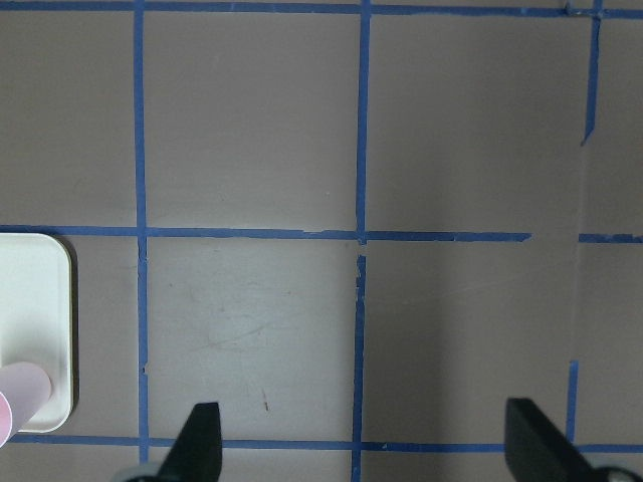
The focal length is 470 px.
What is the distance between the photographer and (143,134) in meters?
0.505

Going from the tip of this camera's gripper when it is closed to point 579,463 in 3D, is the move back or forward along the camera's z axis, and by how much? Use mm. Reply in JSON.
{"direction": "back", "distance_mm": 50}

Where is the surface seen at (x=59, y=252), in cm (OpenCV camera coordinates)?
(-29.0, 1.0, 51.0)

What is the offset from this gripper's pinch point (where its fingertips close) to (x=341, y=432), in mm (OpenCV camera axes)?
(7, 158, 369)

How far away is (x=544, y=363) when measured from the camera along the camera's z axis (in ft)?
1.715

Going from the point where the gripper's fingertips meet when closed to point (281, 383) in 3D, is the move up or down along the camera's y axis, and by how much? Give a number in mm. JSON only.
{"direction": "down", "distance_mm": 101}

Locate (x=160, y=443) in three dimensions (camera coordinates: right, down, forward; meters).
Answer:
(-0.188, 0.229, 0.532)

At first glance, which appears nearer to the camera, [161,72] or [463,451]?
[161,72]

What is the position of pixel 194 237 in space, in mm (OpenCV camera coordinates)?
(-143, -6, 513)

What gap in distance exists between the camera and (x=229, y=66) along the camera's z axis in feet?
1.634

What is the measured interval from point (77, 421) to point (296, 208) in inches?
13.76

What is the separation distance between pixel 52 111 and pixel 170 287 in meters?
0.228

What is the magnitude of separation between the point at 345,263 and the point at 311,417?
17.9 centimetres

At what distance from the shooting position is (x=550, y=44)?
496mm

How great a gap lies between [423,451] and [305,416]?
0.459ft

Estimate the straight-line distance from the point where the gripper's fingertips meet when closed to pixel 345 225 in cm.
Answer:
36.0

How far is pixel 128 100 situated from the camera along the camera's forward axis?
0.501 metres

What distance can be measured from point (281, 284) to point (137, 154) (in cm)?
21.2

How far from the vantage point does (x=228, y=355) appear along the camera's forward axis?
523 millimetres

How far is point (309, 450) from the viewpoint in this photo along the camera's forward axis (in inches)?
20.92

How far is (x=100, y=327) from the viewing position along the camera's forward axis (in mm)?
522

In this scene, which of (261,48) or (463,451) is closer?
(261,48)

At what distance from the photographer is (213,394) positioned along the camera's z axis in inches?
20.75

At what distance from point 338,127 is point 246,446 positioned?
373 millimetres
